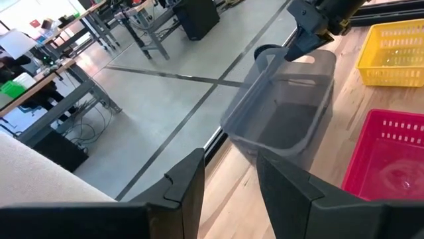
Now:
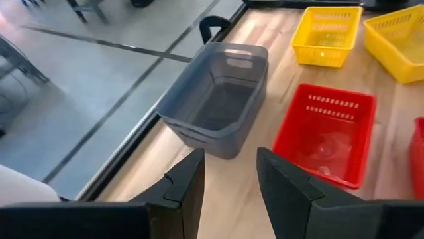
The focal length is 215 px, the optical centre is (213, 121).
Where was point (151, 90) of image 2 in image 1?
[207, 115]
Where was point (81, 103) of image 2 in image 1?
[146, 129]
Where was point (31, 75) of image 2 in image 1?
[108, 106]
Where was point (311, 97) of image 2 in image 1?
[386, 123]
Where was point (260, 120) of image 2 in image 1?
[325, 147]
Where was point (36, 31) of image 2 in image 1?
[113, 70]
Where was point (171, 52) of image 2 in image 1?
[224, 79]
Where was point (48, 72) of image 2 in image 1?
[120, 102]
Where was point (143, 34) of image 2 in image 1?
[198, 64]
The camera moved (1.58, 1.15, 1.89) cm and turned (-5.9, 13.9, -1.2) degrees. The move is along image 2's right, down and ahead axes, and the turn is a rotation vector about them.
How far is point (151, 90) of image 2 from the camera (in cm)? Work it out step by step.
Same point in image 1: (207, 115)
Lens distortion: small
Corrected for the turn = (207, 115) rotated by (5.9, -13.9, 1.2) degrees = (153, 91)
Parallax in x = 153 - 151 = 2 px, too small to triangulate
Depth ≈ 197.7 cm
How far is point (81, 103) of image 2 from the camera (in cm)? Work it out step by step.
Same point in image 1: (146, 129)
Lens distortion: small
Corrected for the turn = (146, 129) rotated by (5.9, -13.9, 1.2) degrees = (83, 104)
Parallax in x = 83 - 81 = 2 px, too small to triangulate
Depth ≈ 213.6 cm
